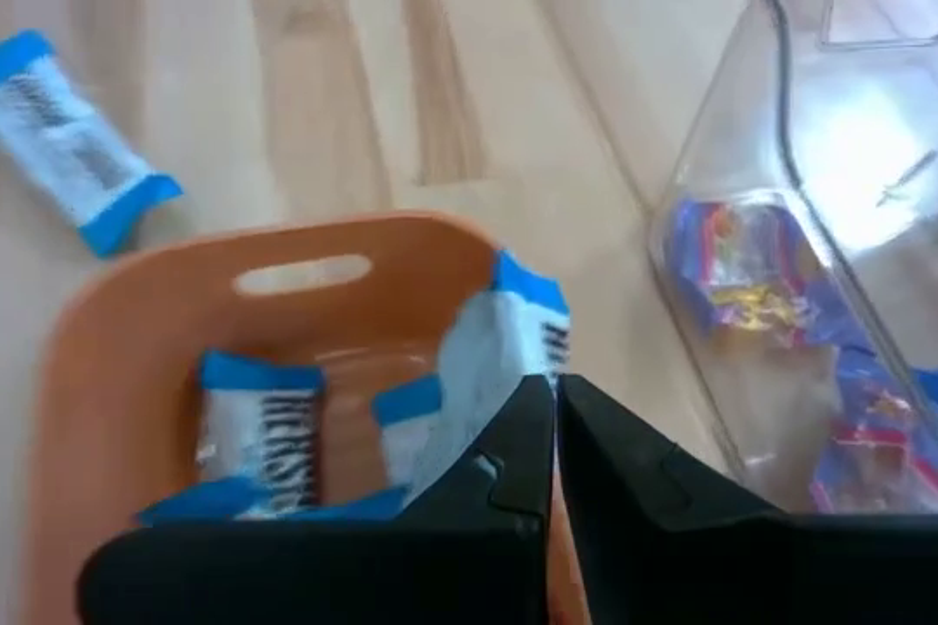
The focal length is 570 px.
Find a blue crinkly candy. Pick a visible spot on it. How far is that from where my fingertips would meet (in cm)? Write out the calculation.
Where the fingertips would meet: at (566, 405), depth ≈ 10.9 cm
Blue crinkly candy: at (52, 131), depth ≈ 18.8 cm
Ahead = object depth - fingertip depth = 18.8 - 10.9 = 7.9 cm
Right of the fingertips ≈ -16.5 cm
Down from the fingertips ≈ -7.9 cm
Total distance = sqrt(ahead^2 + right^2 + down^2) = sqrt(7.9^2 + (-16.5)^2 + (-7.9)^2) = 19.9 cm
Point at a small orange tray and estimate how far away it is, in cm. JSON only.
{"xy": [164, 309], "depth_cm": 13.6}
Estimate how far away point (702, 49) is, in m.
0.292
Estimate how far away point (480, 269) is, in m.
0.149
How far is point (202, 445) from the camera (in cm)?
15.3
